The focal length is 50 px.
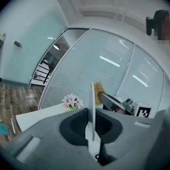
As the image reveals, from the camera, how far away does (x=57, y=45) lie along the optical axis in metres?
2.571

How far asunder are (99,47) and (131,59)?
60.3 cm

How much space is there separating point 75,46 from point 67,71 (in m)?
0.553

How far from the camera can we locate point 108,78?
2.157 ft

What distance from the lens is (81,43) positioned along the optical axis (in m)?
0.841

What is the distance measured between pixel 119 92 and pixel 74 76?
710 millimetres

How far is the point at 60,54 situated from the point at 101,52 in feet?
11.322

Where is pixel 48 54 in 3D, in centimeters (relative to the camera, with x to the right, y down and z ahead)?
(-317.6, -262.1, 347.3)

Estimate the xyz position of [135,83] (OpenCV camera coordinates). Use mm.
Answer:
(750, -24, 551)

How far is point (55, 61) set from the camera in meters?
3.484

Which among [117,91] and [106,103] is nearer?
[106,103]

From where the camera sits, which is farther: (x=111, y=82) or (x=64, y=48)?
(x=64, y=48)

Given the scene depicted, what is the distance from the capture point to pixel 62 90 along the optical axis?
2.613 feet

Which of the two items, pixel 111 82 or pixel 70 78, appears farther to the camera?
pixel 70 78

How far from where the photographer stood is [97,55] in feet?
2.415

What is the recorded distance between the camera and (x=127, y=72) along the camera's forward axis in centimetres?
58.5

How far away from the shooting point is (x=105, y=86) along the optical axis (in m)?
0.656

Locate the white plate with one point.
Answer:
[92, 106]
